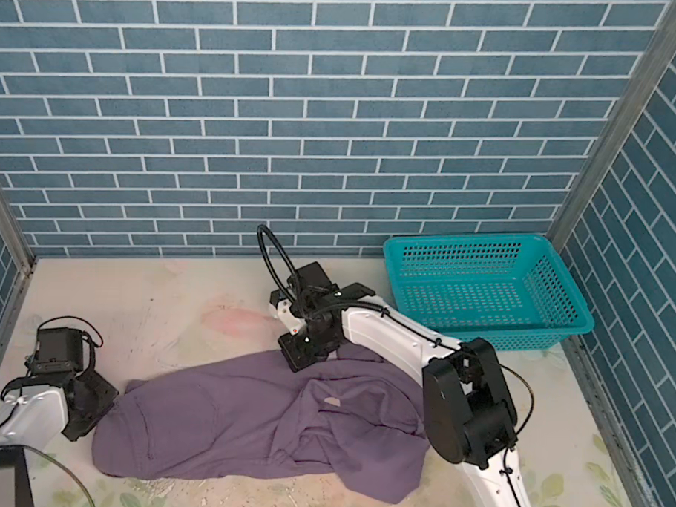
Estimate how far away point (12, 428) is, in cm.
54.0
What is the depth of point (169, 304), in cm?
115.7
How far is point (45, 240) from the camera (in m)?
1.24
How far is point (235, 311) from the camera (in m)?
1.15
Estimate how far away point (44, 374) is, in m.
0.73
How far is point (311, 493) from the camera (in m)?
0.90
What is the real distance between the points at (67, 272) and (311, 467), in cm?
70.9
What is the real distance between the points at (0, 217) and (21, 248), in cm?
8.9
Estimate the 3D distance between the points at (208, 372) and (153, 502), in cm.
25.3
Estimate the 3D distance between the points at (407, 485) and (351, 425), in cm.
13.2
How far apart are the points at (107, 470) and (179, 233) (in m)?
0.55
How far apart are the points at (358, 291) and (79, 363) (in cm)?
41.6
